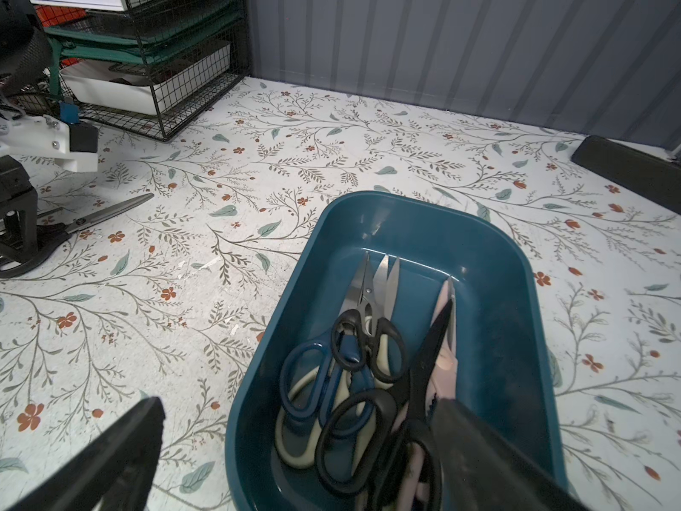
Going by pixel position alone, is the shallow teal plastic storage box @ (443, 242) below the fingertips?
no
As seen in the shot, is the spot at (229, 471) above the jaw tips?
no
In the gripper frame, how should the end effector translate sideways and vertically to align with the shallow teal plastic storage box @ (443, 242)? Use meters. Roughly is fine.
0.13 right, then 0.03 down
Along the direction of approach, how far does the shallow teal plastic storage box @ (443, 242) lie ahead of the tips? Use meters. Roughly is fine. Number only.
0.18
